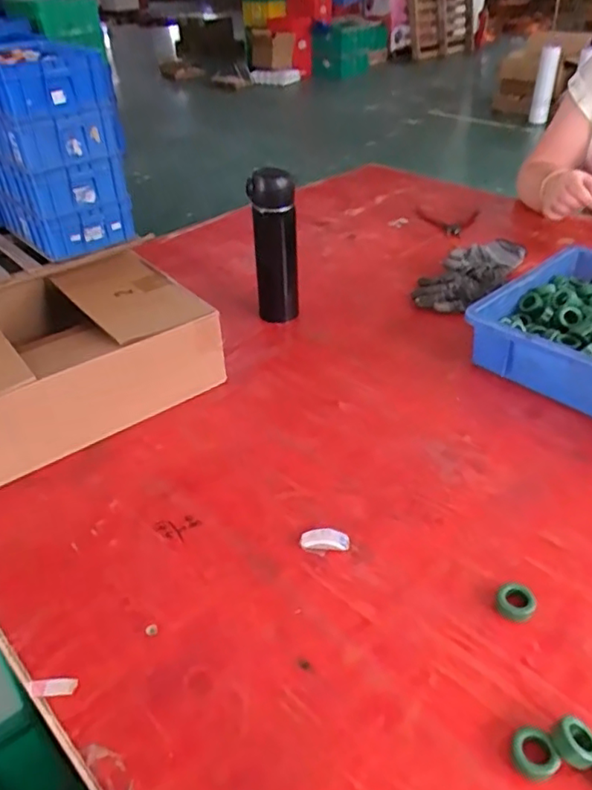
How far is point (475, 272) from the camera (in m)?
0.971
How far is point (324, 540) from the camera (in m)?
0.558
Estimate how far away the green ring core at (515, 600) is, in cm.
50.6
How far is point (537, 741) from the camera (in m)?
0.405
